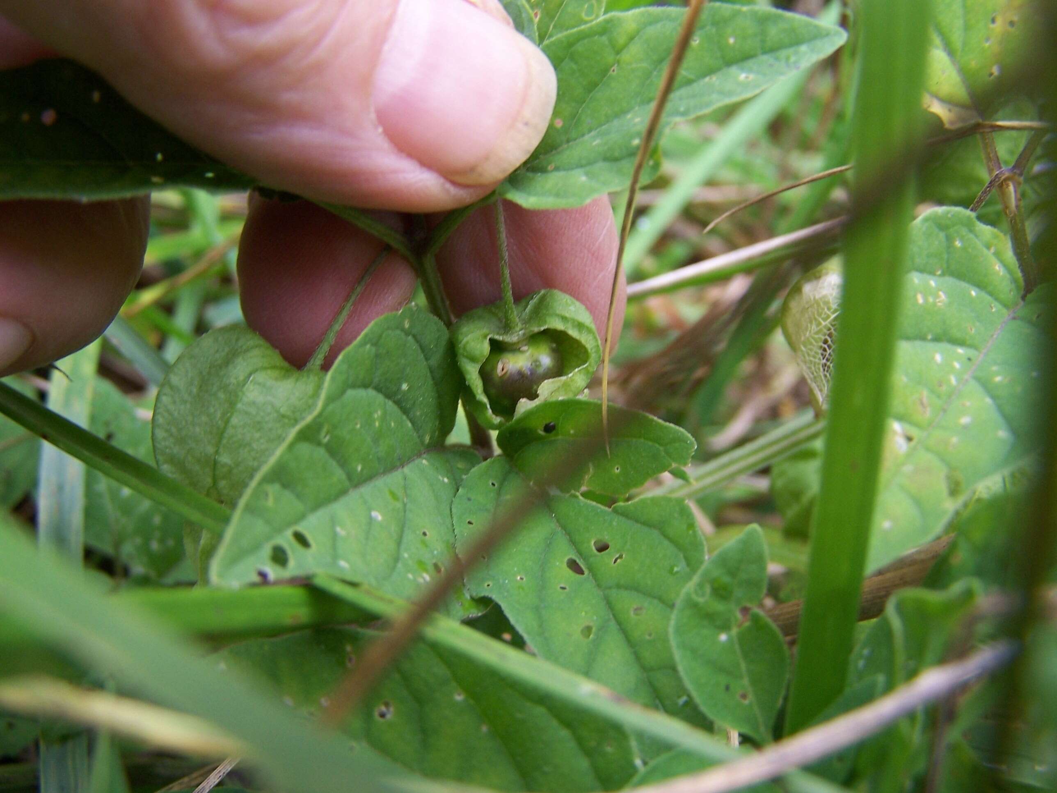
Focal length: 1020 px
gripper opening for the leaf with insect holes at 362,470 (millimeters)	27
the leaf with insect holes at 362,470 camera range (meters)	0.09
